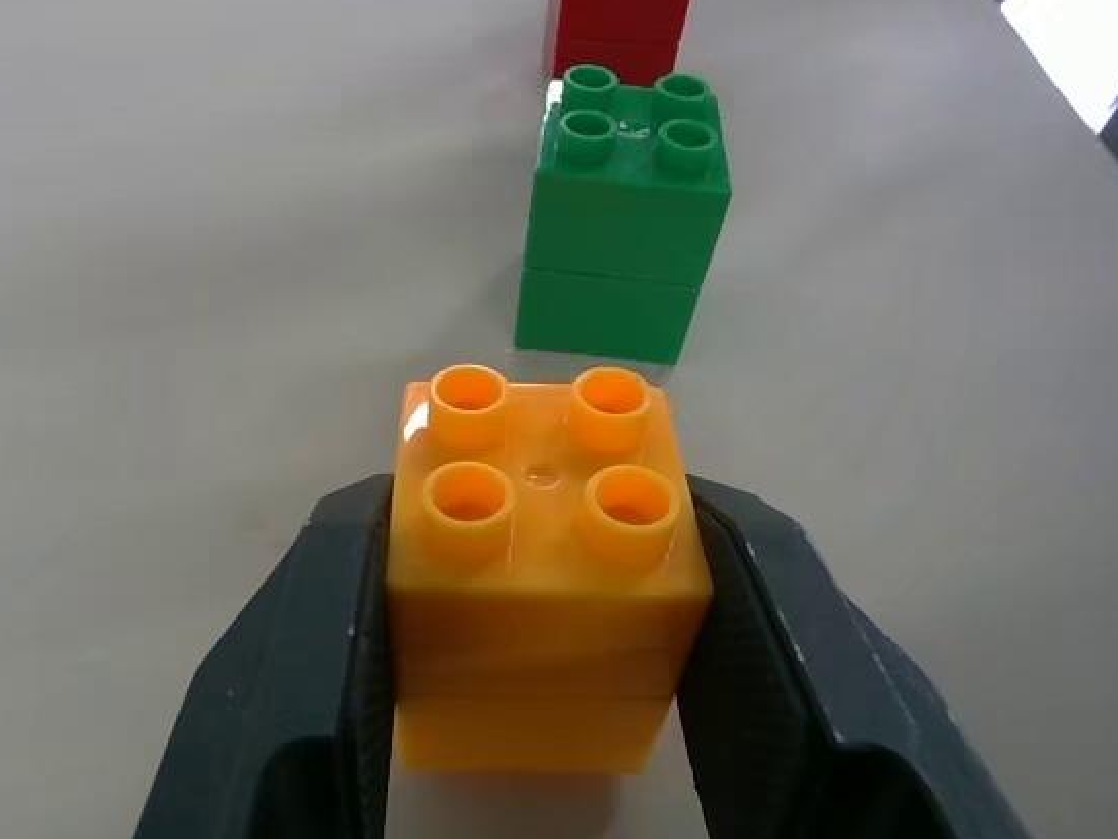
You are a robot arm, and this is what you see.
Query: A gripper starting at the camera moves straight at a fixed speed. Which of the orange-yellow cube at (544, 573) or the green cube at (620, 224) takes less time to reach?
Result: The orange-yellow cube
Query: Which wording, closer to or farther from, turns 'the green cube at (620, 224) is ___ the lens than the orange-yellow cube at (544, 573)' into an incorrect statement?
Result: Closer to
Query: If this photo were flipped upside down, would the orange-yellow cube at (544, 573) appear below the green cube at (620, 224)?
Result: No
